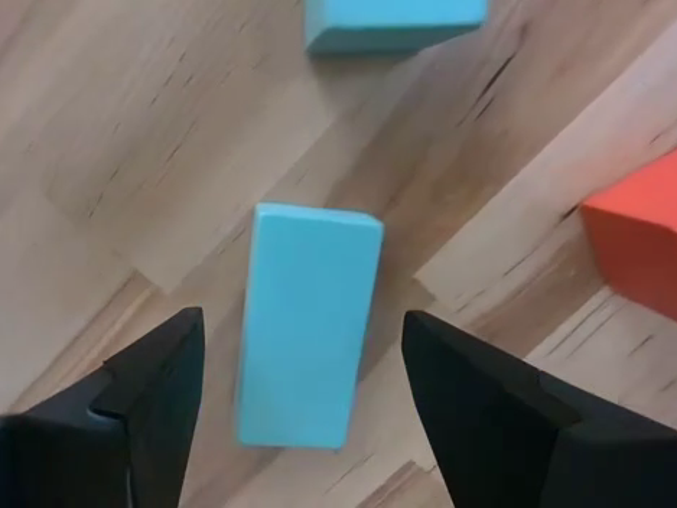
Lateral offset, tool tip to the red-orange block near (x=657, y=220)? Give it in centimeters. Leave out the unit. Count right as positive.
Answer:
7.2
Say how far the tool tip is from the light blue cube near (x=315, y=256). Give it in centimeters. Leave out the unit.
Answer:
2.0
